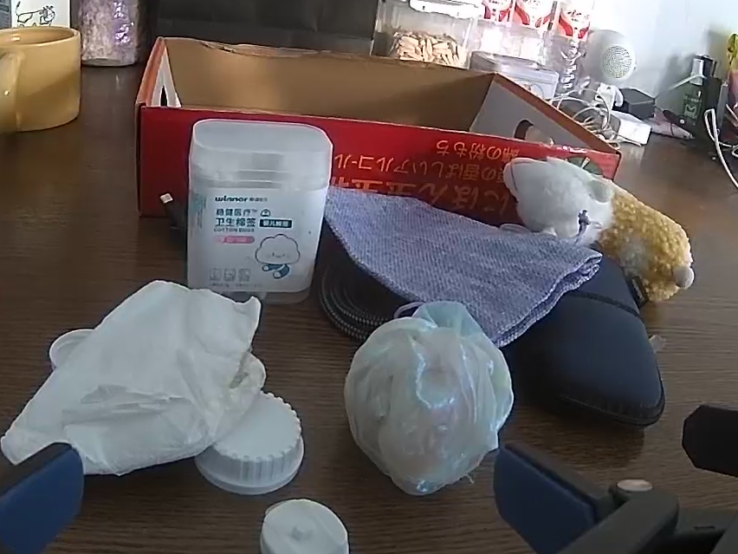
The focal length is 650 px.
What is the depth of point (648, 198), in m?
0.566
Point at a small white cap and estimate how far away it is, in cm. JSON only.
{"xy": [301, 534], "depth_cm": 19.8}
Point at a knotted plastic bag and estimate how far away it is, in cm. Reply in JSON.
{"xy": [430, 397], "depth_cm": 20.8}
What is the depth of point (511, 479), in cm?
12.8
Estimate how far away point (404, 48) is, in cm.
72.2
